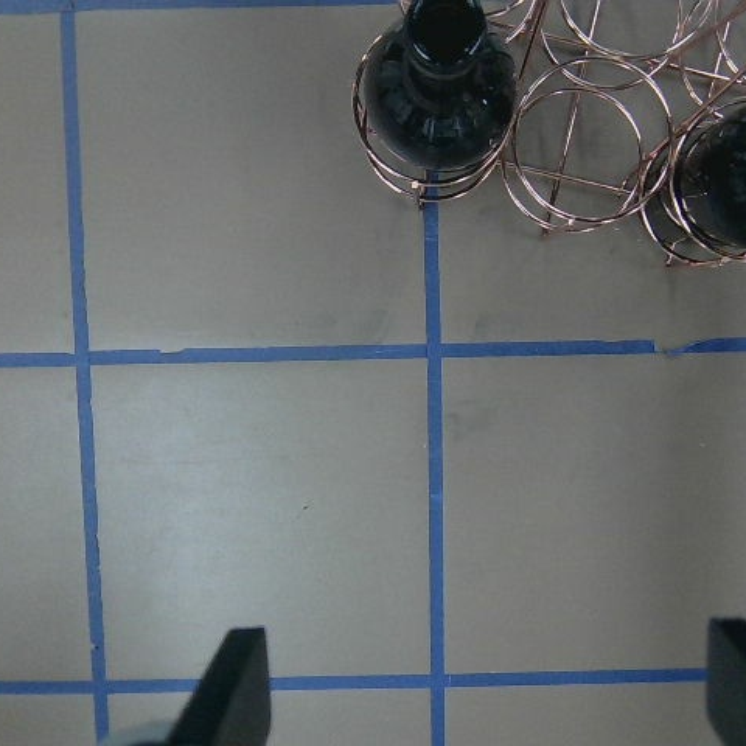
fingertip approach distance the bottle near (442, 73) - 9.7 centimetres
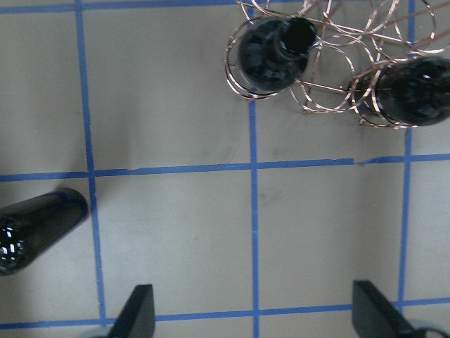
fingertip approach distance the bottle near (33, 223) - 19.4 centimetres
